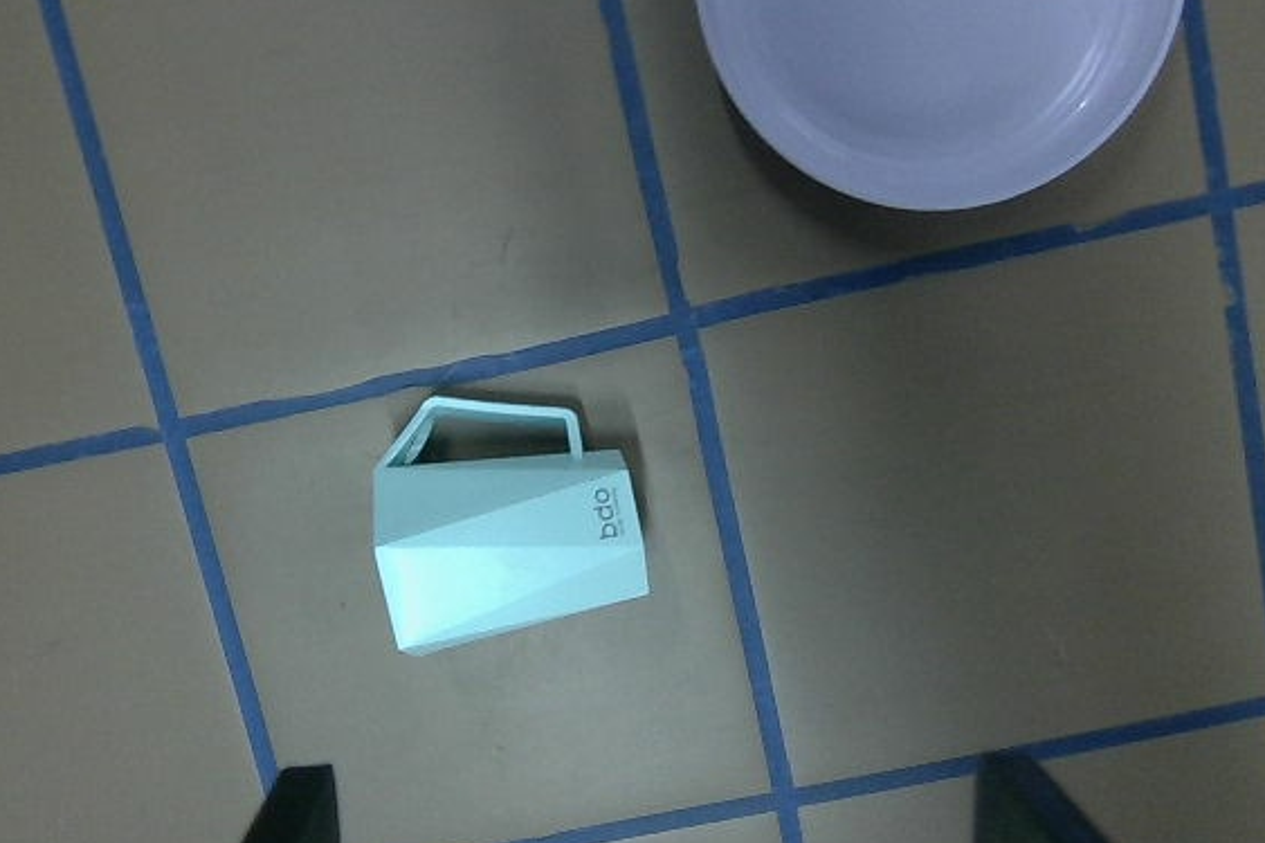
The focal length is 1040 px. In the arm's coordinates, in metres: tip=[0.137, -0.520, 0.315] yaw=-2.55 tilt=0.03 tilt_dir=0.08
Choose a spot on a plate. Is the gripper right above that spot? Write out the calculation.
Plate: pixel (935, 34)
Spot straight below the gripper: (620, 482)
Gap right in the image ≈ 0.139 m
Gap up in the image ≈ 0.185 m
Image right, in the arm's axes = (cos(yaw), sin(yaw)) = (cos(-2.55), sin(-2.55)) = (-0.830, -0.558)
Image up, in the arm's axes = (-sin(yaw), cos(yaw)) = (0.558, -0.830)
Move = gap right × image right + gap up × image up = 0.139 × (-0.830, -0.558) + 0.185 × (0.558, -0.830) = (-0.012, -0.231) m
New position = tip + move = (0.137, -0.520) + (-0.012, -0.231) = (0.125, -0.751) m
Length of the move = √((-0.012)² + (-0.231)²) = 0.231 m
Lined up (within 0.02 m)? 0.231 ≥ 0.02, so no
